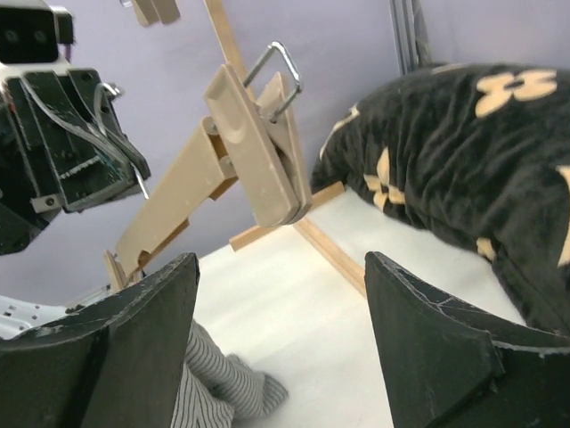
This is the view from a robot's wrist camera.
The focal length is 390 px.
Operator: Measure the sideways offset of the grey striped underwear seen at (226,392) from the jaws.
Robot: 6.0 cm to the left
Operator: remaining TCP advance to the grey striped underwear seen at (226,392)?
Robot: 3.1 cm
